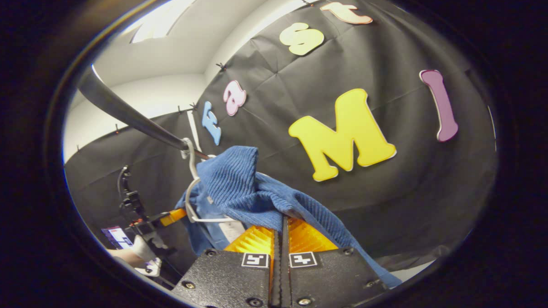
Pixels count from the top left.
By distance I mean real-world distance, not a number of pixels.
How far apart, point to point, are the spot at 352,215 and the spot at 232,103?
Roughly 925 mm in a straight line.
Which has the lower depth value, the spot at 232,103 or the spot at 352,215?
That would be the spot at 352,215.
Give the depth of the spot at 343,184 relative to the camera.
495 mm.
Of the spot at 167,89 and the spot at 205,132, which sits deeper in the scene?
The spot at 167,89, I'd say.
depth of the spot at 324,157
Depth: 527 mm.
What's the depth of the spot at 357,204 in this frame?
About 470 mm.
